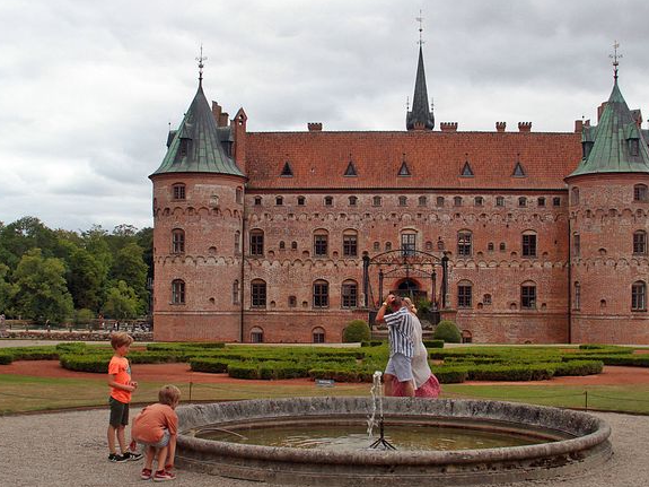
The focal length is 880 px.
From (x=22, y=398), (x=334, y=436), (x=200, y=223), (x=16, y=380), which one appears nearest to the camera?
(x=334, y=436)

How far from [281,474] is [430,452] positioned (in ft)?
5.94

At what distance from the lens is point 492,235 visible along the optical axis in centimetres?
5433

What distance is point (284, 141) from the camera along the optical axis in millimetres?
56274

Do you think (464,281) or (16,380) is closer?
(16,380)

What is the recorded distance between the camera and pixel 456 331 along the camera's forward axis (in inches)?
1865

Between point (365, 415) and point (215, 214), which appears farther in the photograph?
point (215, 214)

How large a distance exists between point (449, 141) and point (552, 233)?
28.4 ft

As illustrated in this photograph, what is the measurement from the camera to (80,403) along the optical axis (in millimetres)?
18108

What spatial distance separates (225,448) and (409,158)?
45805 millimetres

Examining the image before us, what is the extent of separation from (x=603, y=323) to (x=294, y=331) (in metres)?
18.1

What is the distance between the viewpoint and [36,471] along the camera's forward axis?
11116 millimetres

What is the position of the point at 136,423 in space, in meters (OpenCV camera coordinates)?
(-2.39, 2.28, 11.03)

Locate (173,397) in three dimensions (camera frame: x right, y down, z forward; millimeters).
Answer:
(-1925, 1955, 11081)

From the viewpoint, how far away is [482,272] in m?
54.2

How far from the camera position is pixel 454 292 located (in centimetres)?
5425

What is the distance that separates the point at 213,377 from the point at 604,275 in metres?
31.3

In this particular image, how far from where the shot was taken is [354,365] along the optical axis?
84.4 ft

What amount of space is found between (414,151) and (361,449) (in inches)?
1742

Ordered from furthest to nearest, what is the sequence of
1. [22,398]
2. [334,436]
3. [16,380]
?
[16,380] > [22,398] > [334,436]

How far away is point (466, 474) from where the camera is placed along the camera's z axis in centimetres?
1042

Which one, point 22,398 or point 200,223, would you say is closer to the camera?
point 22,398

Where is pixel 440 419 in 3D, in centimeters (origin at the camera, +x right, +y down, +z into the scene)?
(199, 301, 1491)
